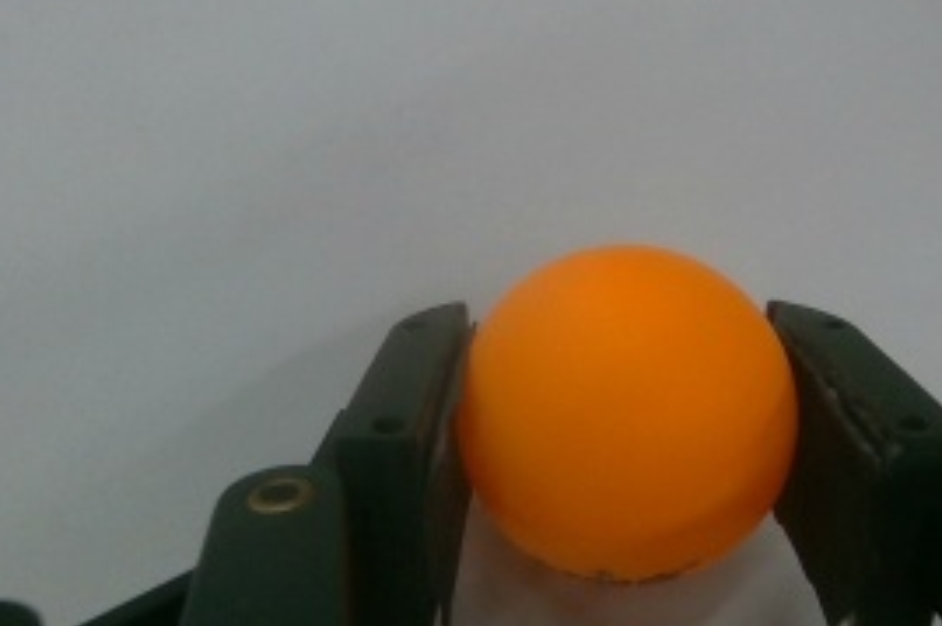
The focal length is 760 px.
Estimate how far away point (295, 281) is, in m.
0.128
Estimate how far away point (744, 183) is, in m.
0.153
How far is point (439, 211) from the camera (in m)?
0.140
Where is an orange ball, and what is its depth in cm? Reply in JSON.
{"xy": [628, 400], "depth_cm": 6.7}
